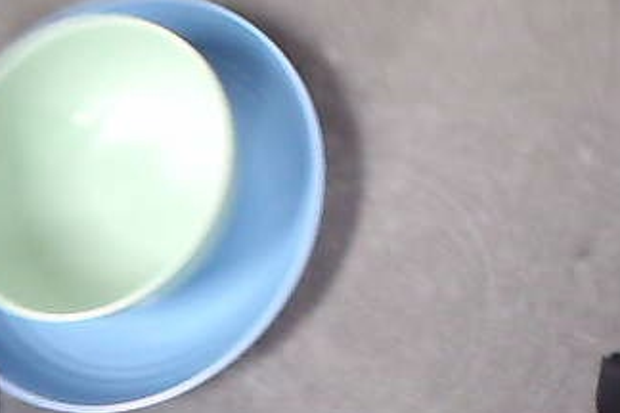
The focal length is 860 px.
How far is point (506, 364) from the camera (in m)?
0.348
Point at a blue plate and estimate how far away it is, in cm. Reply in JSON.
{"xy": [127, 360], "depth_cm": 38.3}
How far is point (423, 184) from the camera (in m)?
0.381
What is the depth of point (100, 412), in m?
0.362
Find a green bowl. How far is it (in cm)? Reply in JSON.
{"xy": [88, 146], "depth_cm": 41.4}
